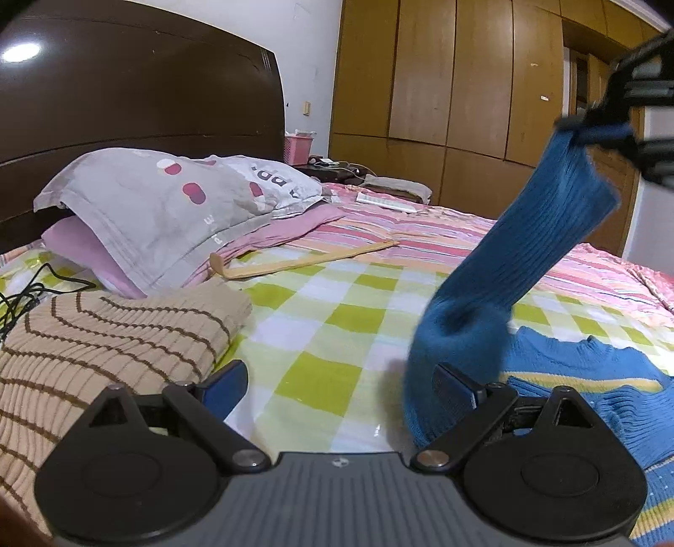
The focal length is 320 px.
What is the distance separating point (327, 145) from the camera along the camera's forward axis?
2118mm

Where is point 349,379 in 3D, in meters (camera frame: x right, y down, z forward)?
(0.007, 0.069, 0.242)

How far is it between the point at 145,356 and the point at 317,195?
62.3 cm

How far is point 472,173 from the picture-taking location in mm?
1910

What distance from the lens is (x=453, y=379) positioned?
4.52 inches

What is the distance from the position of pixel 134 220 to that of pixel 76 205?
10.1cm

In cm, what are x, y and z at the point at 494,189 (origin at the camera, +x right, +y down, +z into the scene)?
(107.3, -70.7, 190.8)

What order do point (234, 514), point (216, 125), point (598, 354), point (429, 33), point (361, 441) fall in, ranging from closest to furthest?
point (234, 514)
point (361, 441)
point (598, 354)
point (216, 125)
point (429, 33)

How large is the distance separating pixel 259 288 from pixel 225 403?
0.27 m

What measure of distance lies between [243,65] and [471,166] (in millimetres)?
1604

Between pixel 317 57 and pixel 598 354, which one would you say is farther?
pixel 317 57

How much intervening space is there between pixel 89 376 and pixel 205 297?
0.14 metres

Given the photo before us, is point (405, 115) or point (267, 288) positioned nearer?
point (267, 288)

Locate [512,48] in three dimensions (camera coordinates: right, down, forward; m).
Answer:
(1.195, -1.689, 1.423)

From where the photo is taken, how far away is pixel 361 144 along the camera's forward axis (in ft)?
6.78

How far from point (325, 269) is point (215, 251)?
0.16m

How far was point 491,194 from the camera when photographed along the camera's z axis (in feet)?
6.33

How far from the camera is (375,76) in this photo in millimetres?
1815

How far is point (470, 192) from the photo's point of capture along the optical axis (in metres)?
1.97

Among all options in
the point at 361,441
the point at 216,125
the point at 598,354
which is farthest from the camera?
the point at 216,125

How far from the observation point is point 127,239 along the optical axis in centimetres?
29.8

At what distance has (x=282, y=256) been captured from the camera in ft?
1.62

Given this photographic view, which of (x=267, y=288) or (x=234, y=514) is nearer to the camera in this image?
(x=234, y=514)
